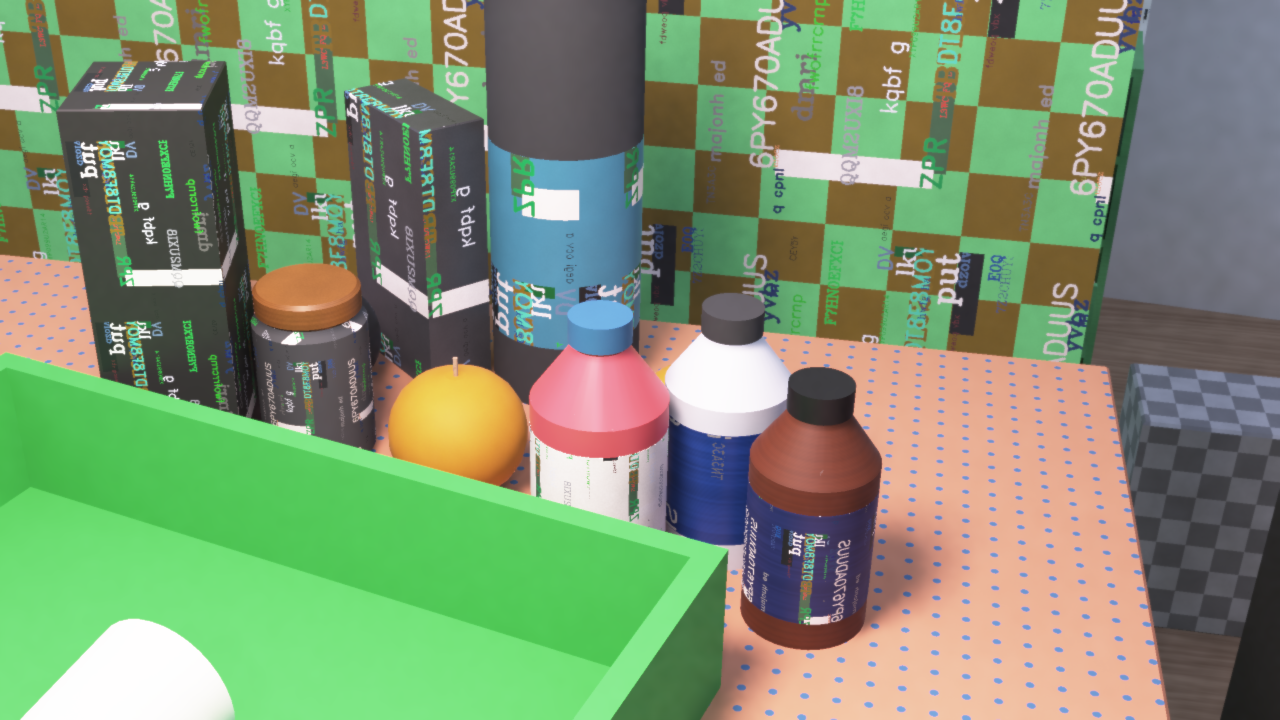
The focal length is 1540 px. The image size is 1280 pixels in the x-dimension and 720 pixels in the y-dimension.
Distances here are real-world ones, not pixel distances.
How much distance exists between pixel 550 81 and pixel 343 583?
0.279 m

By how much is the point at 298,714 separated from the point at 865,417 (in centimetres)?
38.6

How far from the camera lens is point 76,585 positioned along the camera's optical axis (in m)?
0.741

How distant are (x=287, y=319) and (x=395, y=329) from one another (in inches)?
5.76

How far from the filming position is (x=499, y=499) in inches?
26.94

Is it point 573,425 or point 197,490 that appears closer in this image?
point 573,425

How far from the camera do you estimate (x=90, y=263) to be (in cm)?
74.7

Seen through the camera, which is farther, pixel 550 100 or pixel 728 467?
pixel 550 100

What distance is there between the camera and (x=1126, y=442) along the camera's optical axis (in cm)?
211.6

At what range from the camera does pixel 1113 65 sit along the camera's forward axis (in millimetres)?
1074

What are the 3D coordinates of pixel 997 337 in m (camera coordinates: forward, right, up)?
(1.186, 0.275, 0.017)

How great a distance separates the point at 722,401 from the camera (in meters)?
0.725

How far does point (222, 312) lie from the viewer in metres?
0.765

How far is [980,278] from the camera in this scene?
116.6 centimetres

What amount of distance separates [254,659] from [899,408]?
0.407 m

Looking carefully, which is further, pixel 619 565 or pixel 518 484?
pixel 518 484

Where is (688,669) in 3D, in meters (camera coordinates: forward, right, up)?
(0.638, 0.020, -0.128)
